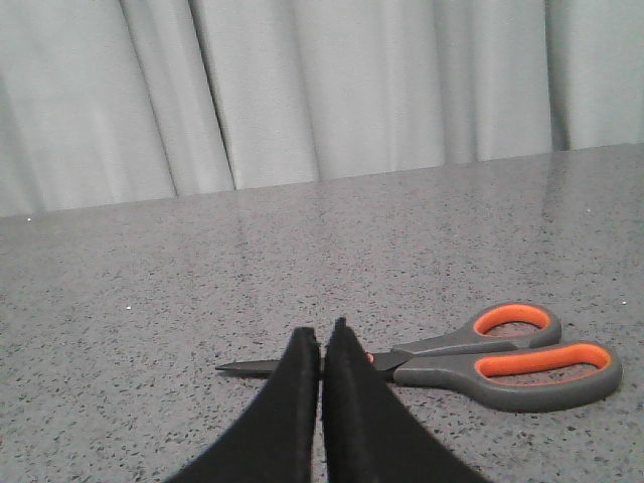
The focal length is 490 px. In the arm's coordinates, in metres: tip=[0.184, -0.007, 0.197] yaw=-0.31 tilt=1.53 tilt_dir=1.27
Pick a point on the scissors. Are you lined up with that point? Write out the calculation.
Scissors: pixel (473, 358)
Spot straight below the gripper: below the picture
Gap right in the picture ≈ 0.070 m
Gap up in the picture ≈ 0.106 m
Picture right, in the arm's axes = (cos(yaw), sin(yaw)) = (cos(-0.31), sin(-0.31)) = (0.952, -0.305)
Picture up, in the arm's axes = (-sin(yaw), cos(yaw)) = (0.305, 0.952)
Move = gap right · picture right + gap up · picture up = 0.070 · (0.952, -0.305) + 0.106 · (0.305, 0.952) = (0.099, 0.080) m
Goal = tip + move = (0.184, -0.007) + (0.099, 0.080) = (0.283, 0.073) m
Length of the move = √(0.099² + 0.080²) = 0.127 m
Lined up (within 0.02 m)? 0.127 ≥ 0.02, so no
